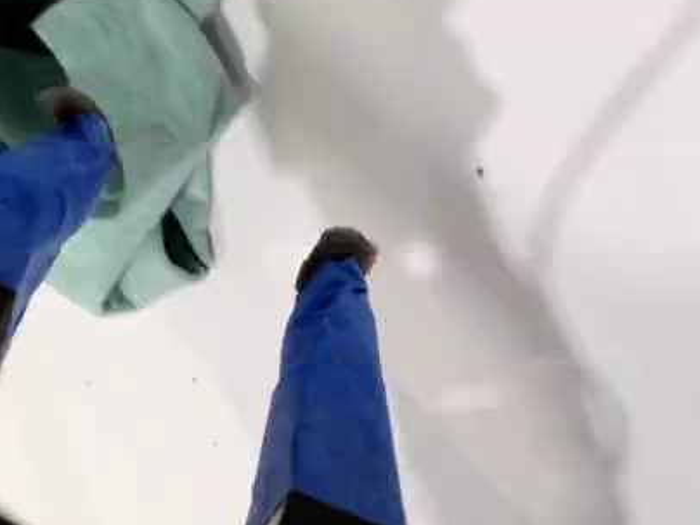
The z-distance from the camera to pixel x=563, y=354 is 274mm.
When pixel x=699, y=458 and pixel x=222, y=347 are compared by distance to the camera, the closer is pixel x=699, y=458.
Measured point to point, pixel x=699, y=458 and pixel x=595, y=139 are 106mm apart.
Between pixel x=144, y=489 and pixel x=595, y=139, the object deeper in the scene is pixel x=144, y=489.
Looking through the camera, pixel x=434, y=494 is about 306mm away.
